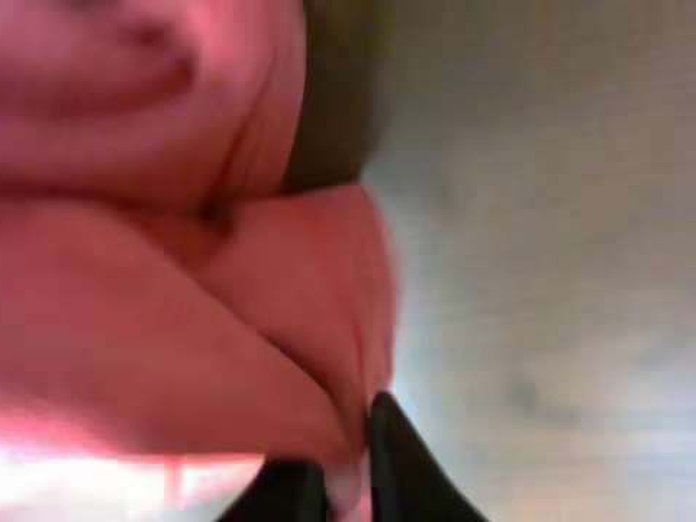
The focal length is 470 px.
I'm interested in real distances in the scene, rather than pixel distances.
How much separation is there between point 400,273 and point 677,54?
0.303ft

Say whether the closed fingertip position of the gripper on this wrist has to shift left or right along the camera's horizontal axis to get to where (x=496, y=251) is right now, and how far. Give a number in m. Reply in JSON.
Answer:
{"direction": "right", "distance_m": 0.047}

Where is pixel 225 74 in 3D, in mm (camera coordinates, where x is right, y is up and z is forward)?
(-28, 42, 106)

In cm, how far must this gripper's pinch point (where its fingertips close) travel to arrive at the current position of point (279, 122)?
7.4

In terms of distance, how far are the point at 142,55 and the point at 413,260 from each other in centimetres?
9.1

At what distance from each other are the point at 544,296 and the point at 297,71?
0.107m

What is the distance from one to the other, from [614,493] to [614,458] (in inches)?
1.21

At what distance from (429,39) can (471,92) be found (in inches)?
0.68

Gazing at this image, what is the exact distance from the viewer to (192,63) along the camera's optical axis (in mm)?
106

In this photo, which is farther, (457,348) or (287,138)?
(457,348)

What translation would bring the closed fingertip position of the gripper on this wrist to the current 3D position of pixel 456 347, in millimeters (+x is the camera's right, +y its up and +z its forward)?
(39, 4, 73)

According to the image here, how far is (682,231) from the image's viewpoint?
5.81 inches

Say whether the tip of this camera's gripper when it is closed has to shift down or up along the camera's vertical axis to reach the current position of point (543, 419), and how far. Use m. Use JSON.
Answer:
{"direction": "down", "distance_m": 0.031}

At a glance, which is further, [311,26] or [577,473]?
[577,473]

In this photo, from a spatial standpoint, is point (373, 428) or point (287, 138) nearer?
point (373, 428)

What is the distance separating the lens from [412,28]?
11.0 cm

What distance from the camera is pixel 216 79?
0.107m

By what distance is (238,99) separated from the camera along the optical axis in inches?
4.31

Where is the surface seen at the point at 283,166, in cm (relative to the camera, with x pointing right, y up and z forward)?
(-1.7, 2.5, 12.5)

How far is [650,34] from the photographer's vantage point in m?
0.114

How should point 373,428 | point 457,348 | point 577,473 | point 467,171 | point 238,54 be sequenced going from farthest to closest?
point 577,473 → point 457,348 → point 467,171 → point 238,54 → point 373,428

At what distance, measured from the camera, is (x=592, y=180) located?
13.6 cm

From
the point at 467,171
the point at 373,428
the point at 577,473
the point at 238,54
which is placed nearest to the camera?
the point at 373,428

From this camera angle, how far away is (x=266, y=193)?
128mm

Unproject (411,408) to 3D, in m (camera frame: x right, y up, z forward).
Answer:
(0.025, -0.058, 0.184)

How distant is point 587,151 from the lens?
0.428 feet
